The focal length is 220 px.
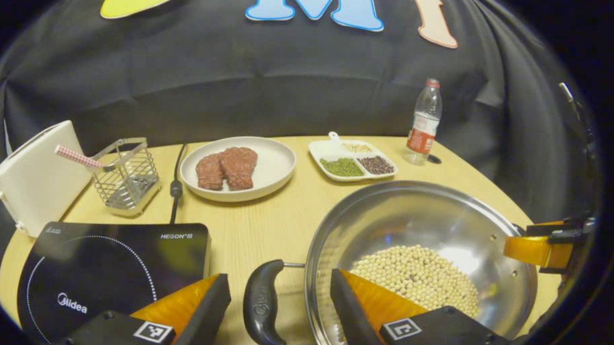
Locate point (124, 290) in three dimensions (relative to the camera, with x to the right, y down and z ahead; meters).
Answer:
(-0.158, 0.120, 0.110)

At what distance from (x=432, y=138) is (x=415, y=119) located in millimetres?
67

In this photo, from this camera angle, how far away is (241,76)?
1.481 feet

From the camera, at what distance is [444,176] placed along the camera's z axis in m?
0.46

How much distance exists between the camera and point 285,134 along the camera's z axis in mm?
573

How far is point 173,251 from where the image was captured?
0.548 feet

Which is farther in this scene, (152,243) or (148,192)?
(148,192)

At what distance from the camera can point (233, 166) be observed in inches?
14.91

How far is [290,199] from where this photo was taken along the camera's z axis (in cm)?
34.0

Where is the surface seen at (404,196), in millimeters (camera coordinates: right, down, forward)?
(121, 32, 245)

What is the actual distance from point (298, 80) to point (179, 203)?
1.386ft

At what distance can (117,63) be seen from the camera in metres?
0.31

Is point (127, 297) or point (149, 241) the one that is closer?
point (127, 297)

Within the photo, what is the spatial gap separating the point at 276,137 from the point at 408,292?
500 millimetres

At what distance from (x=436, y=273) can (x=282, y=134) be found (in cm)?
50.3

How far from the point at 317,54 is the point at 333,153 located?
11.52 inches

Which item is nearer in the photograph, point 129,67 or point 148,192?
point 148,192

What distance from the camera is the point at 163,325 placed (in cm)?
5.6

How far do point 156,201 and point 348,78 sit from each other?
555mm

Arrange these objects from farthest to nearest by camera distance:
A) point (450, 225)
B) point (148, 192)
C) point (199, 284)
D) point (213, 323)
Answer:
point (148, 192)
point (450, 225)
point (199, 284)
point (213, 323)

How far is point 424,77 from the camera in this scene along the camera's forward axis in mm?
564

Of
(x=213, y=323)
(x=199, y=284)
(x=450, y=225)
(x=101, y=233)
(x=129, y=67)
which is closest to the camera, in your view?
(x=213, y=323)

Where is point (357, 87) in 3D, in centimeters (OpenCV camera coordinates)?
(14.7, -26.6, 54.5)
